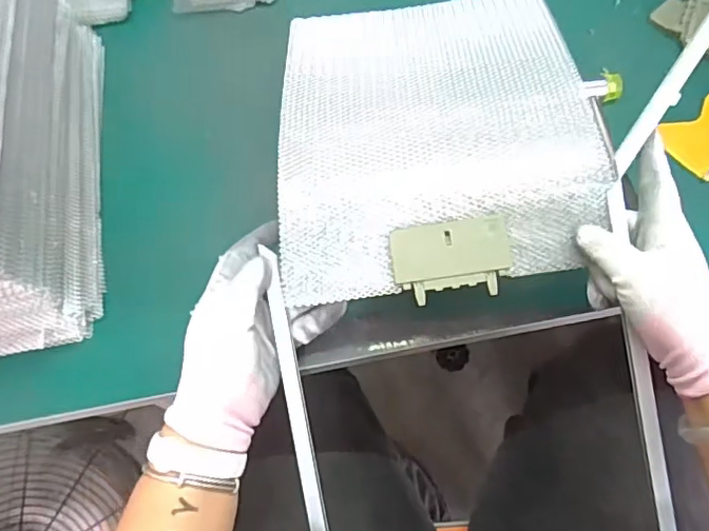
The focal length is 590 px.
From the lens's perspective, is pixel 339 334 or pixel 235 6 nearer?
pixel 339 334

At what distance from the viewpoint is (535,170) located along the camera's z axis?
0.435 metres

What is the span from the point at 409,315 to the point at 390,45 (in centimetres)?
24.5

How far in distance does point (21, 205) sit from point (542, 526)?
54.7 centimetres

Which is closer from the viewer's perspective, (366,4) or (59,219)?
(59,219)

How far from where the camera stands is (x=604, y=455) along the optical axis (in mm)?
577

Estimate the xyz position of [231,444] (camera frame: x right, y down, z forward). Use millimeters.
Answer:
(-83, 123, 415)

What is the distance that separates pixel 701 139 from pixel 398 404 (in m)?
0.772

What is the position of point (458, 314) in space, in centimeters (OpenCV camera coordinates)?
(9.0, 4.2, 50.4)

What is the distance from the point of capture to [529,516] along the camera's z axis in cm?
59.4

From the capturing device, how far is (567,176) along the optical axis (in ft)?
1.408

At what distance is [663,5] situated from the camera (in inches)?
23.36

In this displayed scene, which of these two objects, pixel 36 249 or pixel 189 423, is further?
pixel 36 249

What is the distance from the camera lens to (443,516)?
92.1cm

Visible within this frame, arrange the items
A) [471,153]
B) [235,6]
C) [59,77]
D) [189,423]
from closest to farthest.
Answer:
[189,423] < [471,153] < [59,77] < [235,6]

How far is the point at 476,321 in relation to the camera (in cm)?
50.0

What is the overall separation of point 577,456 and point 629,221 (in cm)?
28.6

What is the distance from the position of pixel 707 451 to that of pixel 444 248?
0.220 metres

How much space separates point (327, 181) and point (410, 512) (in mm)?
347

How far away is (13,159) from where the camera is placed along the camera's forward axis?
0.452 metres

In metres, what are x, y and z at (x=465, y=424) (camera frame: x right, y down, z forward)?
(0.220, 0.310, 1.151)

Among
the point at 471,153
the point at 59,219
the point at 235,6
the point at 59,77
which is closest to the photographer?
the point at 471,153

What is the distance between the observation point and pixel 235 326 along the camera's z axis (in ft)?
1.355
